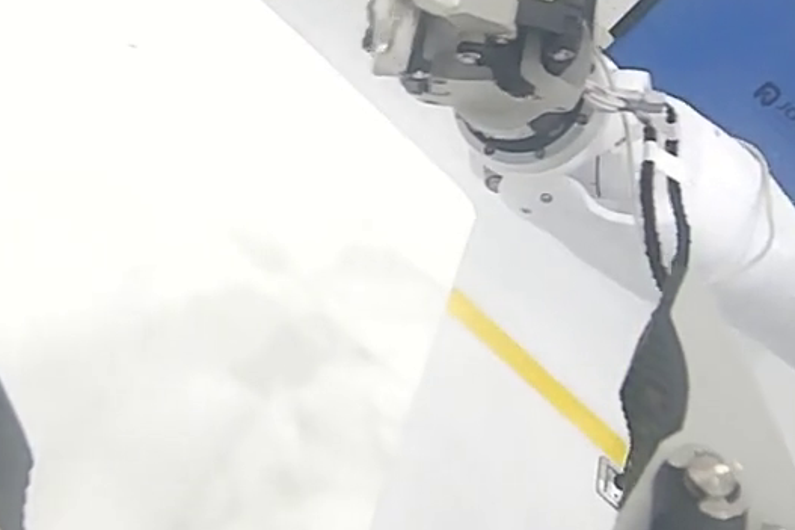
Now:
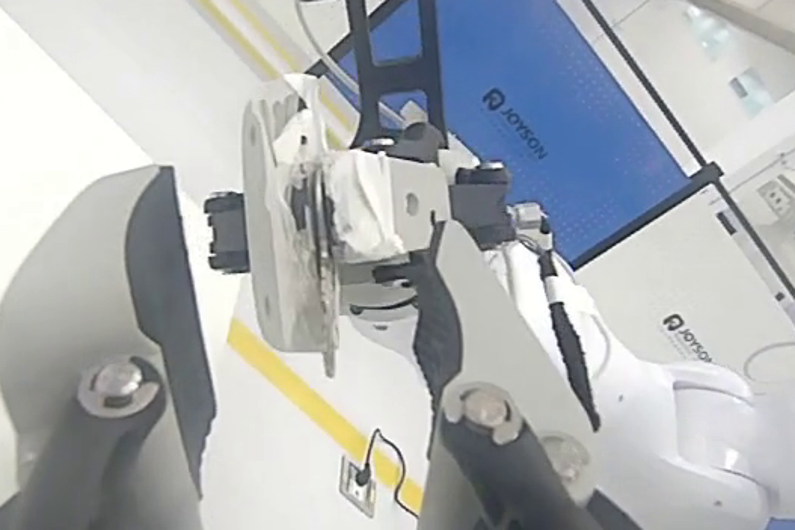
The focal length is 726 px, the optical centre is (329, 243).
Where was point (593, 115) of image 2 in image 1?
out of view
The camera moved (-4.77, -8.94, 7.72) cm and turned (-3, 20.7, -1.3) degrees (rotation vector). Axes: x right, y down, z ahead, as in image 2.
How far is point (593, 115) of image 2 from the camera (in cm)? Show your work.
Same point in image 1: out of view, so can't triangulate
Depth by eye ≈ 306.9 cm
